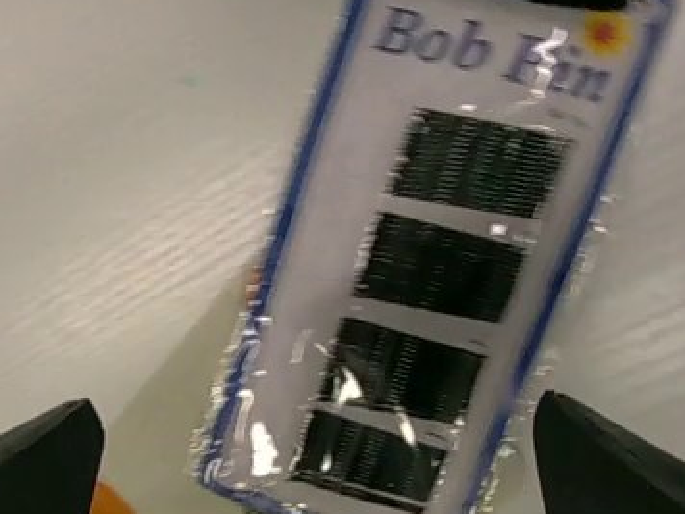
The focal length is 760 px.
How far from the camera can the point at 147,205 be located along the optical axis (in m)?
0.224

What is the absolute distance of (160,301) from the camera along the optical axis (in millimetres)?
226

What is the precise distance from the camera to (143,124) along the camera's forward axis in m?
0.221

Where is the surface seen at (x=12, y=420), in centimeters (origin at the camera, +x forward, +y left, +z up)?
(24.2, 10.7, -5.3)

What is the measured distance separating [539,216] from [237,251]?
8.4 centimetres

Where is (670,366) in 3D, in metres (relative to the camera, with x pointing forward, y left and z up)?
(0.201, -0.088, -0.029)

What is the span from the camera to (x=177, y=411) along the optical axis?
228mm

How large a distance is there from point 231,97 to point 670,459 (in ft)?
0.498

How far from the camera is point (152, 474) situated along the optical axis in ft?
0.763

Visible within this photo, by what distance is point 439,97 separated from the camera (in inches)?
7.96

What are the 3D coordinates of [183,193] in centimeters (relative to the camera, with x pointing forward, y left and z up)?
(22.1, 4.6, 1.8)

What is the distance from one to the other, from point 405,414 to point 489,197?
6.5cm

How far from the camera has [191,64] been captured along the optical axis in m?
0.216

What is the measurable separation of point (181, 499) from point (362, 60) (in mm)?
141

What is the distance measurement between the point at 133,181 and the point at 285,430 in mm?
85

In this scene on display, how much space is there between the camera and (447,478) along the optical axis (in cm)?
21.4

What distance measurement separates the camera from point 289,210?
214mm

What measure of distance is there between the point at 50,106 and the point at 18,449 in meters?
0.140
